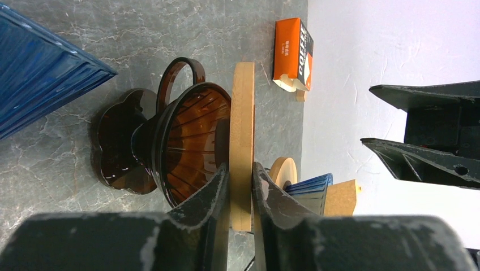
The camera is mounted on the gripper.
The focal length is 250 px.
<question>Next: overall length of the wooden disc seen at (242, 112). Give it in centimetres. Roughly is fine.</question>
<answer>~9 cm</answer>
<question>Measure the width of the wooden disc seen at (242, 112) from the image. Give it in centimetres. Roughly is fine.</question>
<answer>~1 cm</answer>
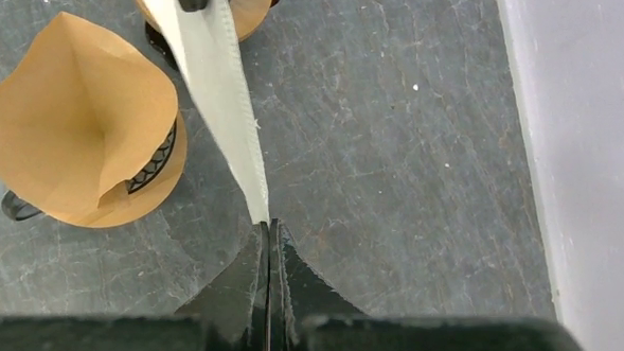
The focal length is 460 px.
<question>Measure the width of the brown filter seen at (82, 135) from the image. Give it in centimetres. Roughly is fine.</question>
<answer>~13 cm</answer>
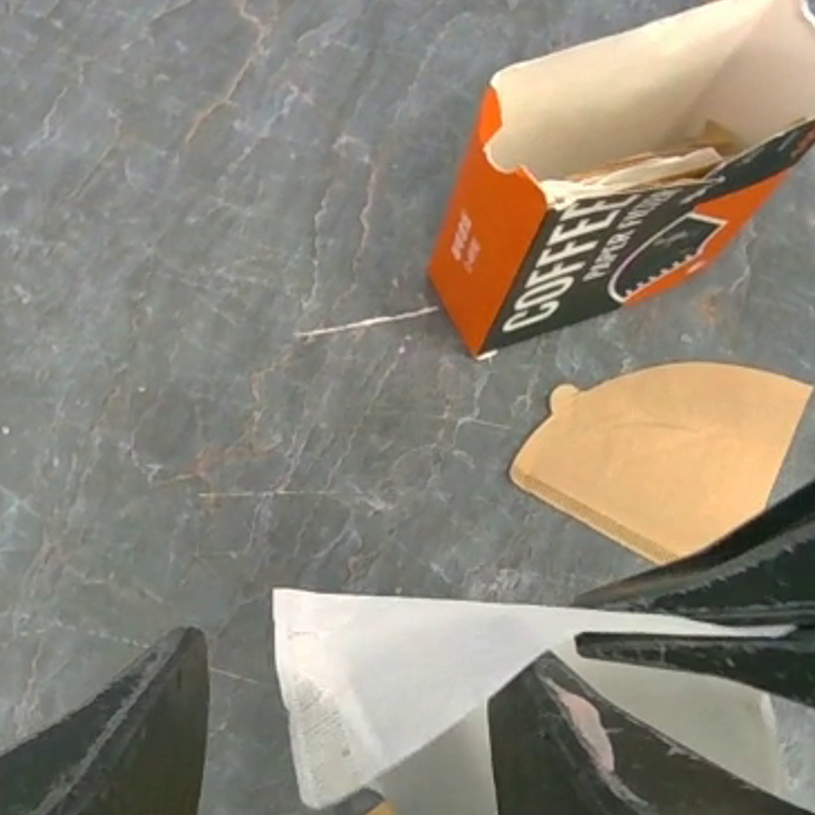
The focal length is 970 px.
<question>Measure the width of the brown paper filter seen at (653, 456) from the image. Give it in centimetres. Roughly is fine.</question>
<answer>~11 cm</answer>
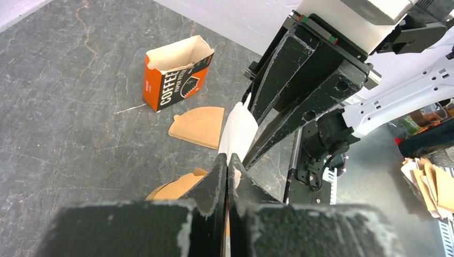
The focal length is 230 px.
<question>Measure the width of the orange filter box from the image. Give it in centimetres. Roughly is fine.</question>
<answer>~14 cm</answer>
